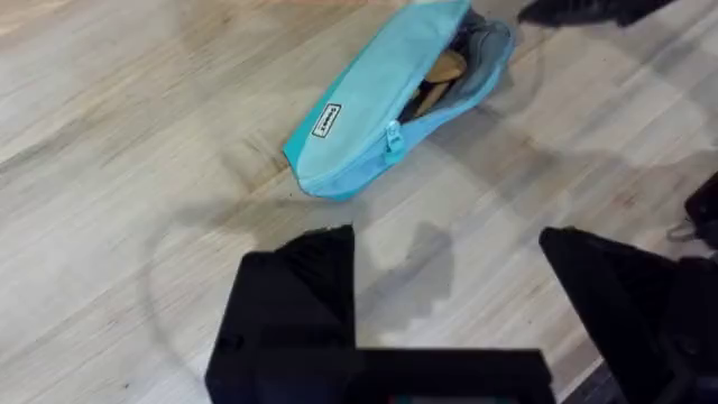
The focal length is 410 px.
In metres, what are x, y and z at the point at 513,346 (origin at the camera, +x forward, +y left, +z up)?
(0.418, -0.161, -0.143)

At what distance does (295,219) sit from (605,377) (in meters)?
0.367

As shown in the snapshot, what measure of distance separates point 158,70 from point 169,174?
0.314 ft

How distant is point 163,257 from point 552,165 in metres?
0.401

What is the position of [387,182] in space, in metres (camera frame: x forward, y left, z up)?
(0.405, -0.031, 0.024)

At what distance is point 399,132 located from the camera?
317 millimetres

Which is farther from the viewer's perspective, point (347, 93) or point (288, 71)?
point (288, 71)

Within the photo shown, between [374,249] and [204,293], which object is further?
[374,249]

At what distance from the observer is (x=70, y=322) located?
0.342 m

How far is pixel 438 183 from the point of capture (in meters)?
0.415

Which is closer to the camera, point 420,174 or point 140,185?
point 140,185

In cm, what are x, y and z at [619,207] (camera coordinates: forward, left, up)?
(45.5, -29.4, -0.1)

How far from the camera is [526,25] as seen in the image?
17.63 inches

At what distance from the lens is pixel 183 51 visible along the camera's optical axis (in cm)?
37.6

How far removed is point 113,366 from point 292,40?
1.091 feet

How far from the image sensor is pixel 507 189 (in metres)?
0.430

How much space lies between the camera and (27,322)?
336 mm

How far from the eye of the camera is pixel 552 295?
0.431 metres

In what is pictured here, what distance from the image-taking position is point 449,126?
1.384 ft

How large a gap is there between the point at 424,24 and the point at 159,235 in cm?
29.5

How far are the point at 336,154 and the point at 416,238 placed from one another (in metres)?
0.133
